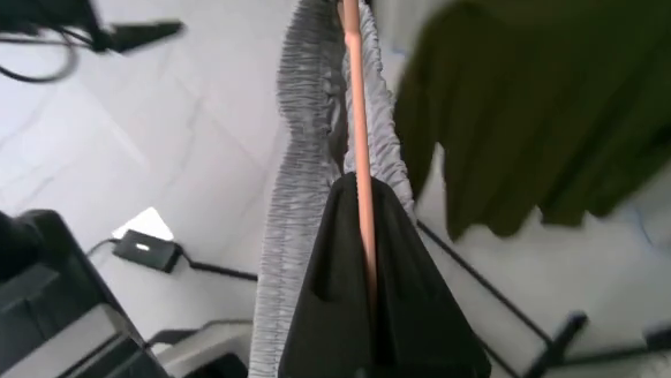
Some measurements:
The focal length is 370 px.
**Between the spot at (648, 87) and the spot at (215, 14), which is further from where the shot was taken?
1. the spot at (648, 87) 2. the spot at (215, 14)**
2

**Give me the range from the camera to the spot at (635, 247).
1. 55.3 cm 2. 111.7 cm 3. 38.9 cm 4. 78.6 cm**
2

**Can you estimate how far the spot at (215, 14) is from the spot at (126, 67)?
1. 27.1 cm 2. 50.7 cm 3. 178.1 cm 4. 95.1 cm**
2

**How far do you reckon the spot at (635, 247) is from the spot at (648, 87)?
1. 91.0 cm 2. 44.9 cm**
1

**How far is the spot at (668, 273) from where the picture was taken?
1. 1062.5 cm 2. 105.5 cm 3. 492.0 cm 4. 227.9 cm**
2

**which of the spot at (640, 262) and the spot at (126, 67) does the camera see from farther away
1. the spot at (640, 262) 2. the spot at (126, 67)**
2

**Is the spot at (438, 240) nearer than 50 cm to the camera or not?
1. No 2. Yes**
1

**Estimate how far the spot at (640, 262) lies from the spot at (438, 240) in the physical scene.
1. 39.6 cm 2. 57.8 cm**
2

